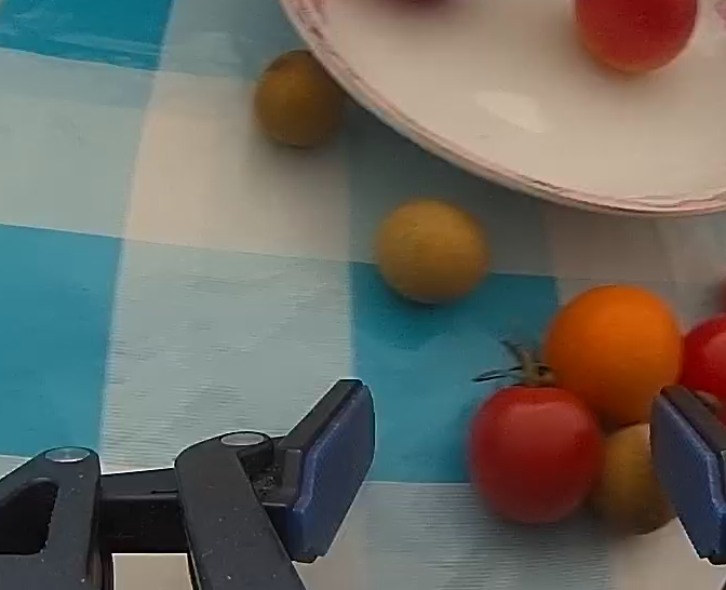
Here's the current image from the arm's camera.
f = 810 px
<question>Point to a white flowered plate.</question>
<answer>(523, 123)</answer>
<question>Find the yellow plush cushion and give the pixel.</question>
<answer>Yellow plush cushion not found.</answer>
